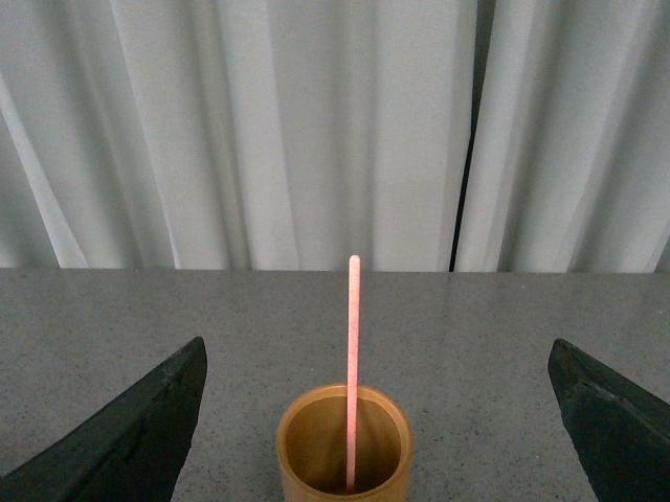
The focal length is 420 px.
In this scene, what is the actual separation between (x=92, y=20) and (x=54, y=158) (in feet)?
0.613

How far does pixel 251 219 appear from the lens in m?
0.634

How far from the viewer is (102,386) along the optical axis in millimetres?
458

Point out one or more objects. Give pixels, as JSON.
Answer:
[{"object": "holder", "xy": [339, 445]}]

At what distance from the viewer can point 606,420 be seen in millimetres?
80

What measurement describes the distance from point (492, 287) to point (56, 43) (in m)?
0.661

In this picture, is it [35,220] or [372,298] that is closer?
[372,298]

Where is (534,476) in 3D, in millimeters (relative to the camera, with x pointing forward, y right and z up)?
(359, 173, -192)

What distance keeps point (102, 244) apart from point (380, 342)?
46.7cm

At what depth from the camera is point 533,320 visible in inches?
21.58

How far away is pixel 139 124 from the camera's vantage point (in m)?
0.547

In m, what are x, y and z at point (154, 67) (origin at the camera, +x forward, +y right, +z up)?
(0.494, -0.217, 0.226)

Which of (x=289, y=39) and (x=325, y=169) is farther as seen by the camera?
(x=325, y=169)

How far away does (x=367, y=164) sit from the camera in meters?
0.593

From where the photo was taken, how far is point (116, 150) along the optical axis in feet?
2.033

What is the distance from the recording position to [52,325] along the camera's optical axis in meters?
0.552

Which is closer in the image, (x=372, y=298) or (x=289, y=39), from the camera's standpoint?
(x=289, y=39)

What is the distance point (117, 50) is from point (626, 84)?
0.624m
